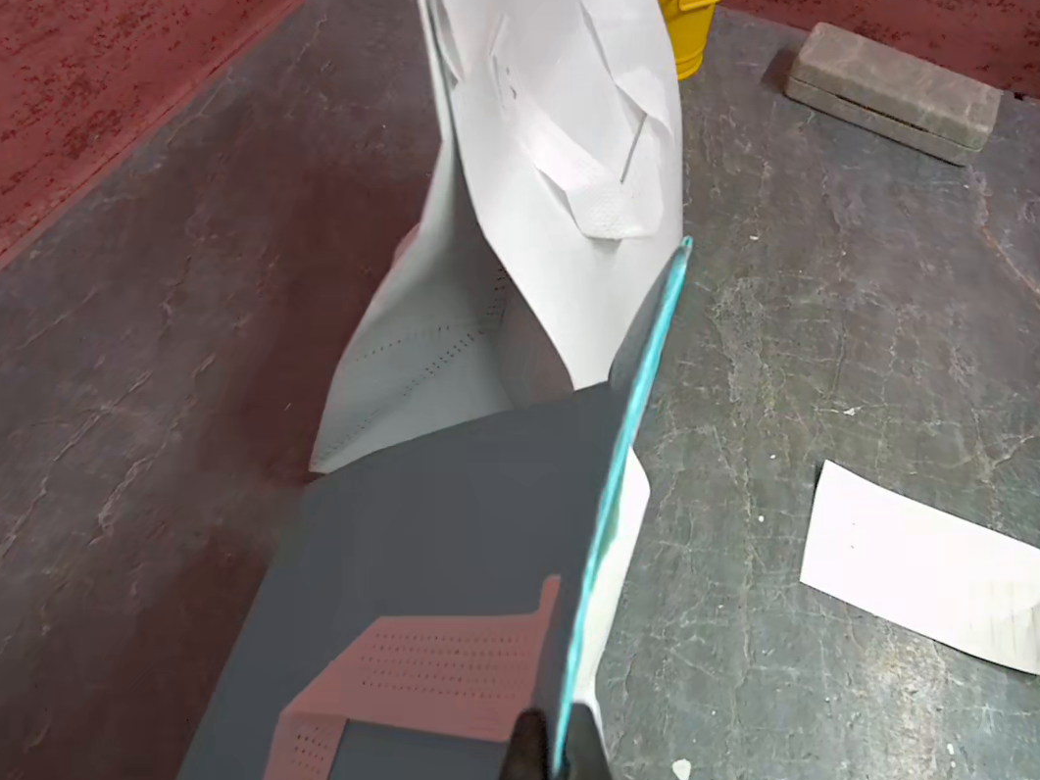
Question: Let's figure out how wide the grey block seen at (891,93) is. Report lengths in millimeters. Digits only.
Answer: 72

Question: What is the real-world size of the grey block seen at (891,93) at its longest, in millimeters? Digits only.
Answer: 163

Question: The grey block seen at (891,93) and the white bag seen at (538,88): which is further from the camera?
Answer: grey block

